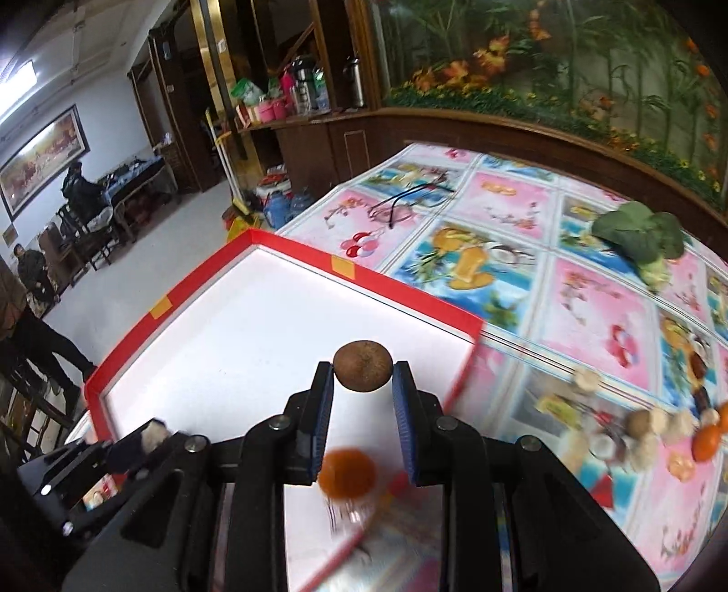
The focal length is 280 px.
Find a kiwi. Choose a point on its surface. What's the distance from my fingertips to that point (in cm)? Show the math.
Where the fingertips would meet: at (362, 378), depth ~ 12.9 cm
Kiwi: at (362, 364), depth ~ 11.4 cm
Forward = object depth - fingertip depth = 11.4 - 12.9 = -1.5 cm
Right of the fingertips ~ 0.0 cm
Down from the fingertips ~ -1.0 cm
Distance = sqrt(forward**2 + right**2 + down**2) = sqrt((-1.5)**2 + 0.0**2 + (-1.0)**2) = 1.8 cm
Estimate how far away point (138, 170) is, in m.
2.283
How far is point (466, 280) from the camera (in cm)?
24.2
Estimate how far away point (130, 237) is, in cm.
240.1
